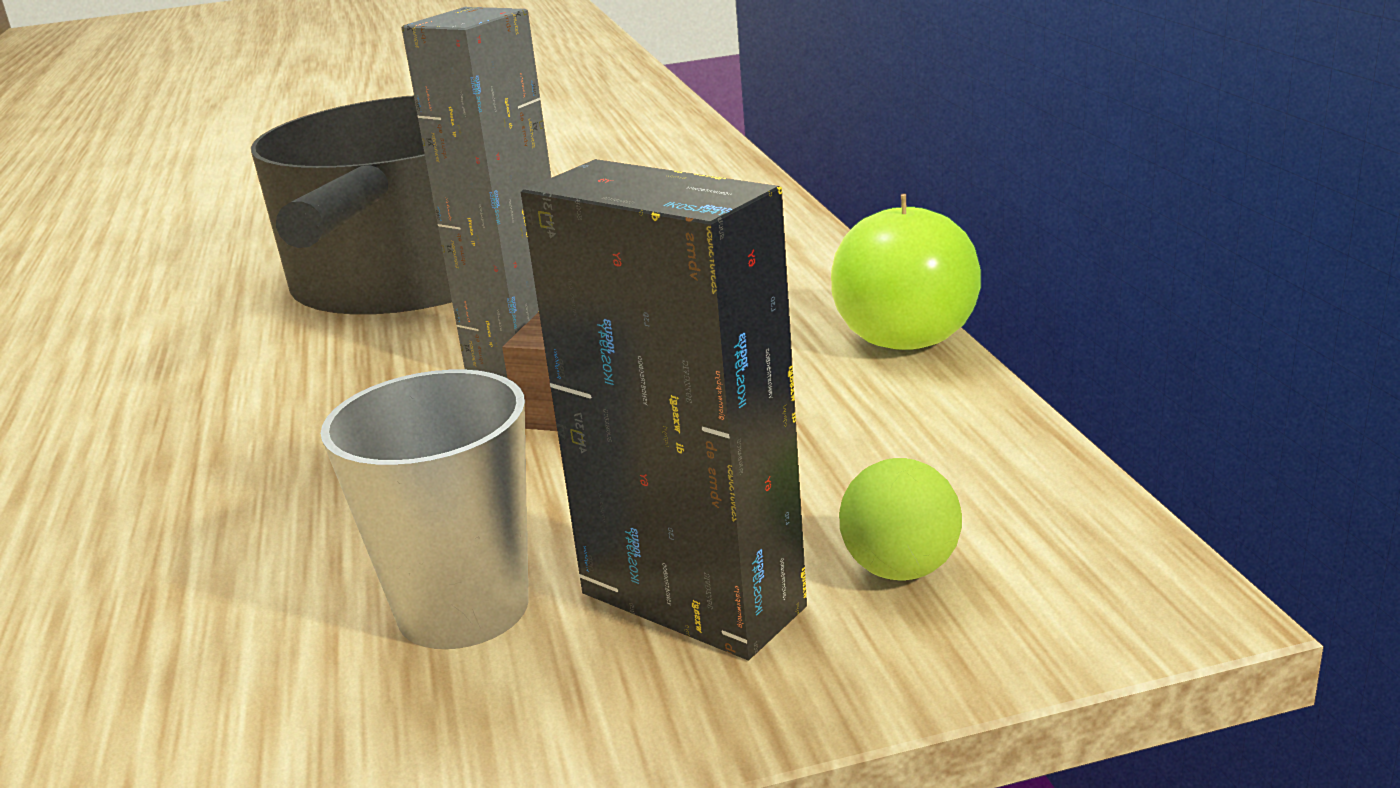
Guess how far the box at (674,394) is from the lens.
Roughly 439 millimeters from the viewpoint.
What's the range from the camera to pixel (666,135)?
1118 millimeters from the camera.
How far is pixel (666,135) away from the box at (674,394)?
714 millimeters
